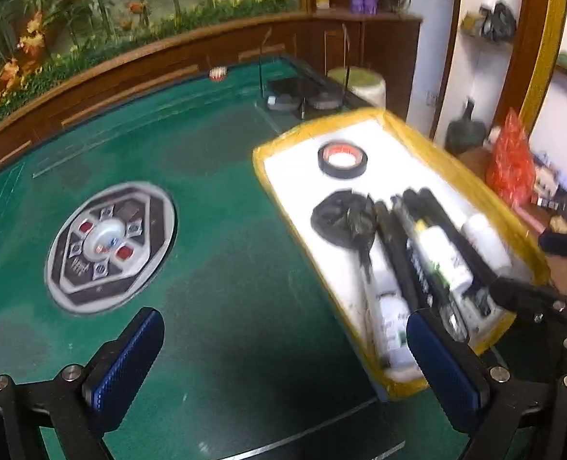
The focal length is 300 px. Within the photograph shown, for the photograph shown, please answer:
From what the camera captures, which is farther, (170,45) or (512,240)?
(170,45)

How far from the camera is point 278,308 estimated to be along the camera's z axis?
0.814 feet

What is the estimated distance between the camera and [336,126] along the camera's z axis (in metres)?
0.353

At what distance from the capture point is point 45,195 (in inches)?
15.06

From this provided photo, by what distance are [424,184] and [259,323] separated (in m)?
0.239

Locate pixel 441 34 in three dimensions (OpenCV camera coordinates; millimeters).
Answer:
(809, -999, 1118)

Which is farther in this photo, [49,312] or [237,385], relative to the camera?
[49,312]

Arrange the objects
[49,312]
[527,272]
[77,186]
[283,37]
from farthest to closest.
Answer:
[283,37], [77,186], [49,312], [527,272]

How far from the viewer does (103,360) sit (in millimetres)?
71

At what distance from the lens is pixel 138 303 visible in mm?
257

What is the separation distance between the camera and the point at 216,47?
1.089m

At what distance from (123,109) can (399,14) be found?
1405 mm

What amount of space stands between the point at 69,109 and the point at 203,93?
0.916 metres

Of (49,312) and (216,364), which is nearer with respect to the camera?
(216,364)

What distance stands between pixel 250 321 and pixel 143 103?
0.535 m

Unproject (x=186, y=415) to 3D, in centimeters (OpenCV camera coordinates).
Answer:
(-7.6, 14.6, 19.1)

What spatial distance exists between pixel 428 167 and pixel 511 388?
308mm

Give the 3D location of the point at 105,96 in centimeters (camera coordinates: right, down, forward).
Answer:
(-77.0, -57.1, 101.6)

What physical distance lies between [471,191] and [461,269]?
0.354ft

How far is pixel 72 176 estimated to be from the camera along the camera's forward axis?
0.406 meters

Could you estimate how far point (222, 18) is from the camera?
1.049 metres

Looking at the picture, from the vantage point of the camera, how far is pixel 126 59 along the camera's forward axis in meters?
0.943

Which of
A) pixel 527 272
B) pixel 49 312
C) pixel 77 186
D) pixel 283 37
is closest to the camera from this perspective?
pixel 527 272
